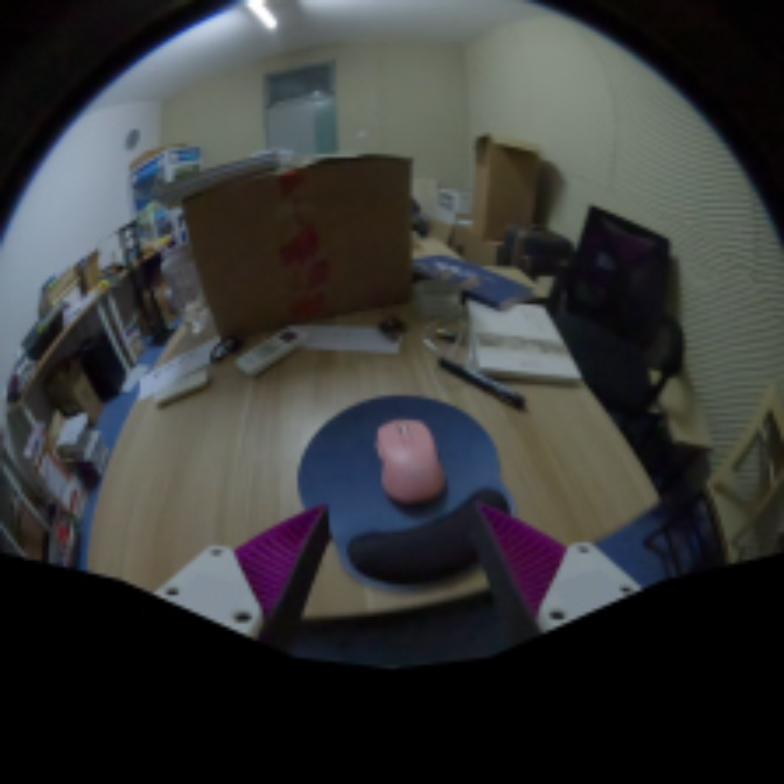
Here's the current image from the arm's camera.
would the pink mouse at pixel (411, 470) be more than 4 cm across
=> Yep.
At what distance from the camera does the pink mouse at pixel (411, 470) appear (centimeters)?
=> I'd say 29.1 cm.
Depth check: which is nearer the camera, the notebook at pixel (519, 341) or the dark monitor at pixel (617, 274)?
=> The notebook is nearer.
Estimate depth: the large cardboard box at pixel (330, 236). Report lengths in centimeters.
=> Maybe 48.8 cm.
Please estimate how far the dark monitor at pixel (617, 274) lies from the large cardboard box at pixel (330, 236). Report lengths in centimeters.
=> It's about 123.0 cm.
